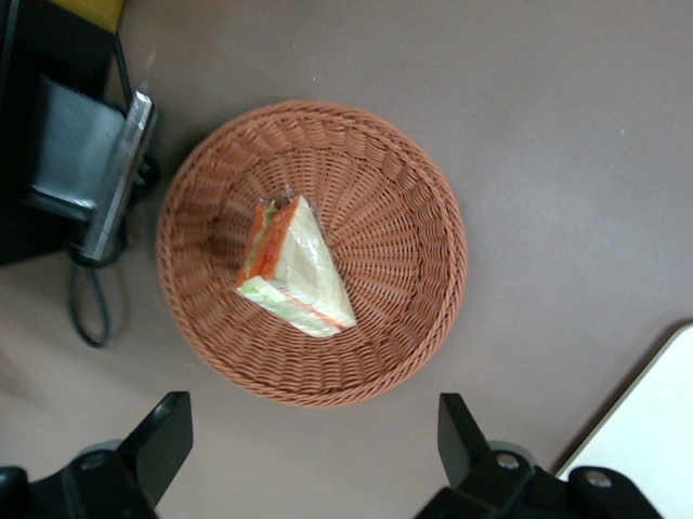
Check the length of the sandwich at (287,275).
134mm
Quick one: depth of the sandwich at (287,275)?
324mm
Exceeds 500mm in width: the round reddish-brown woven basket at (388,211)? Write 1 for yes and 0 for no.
0
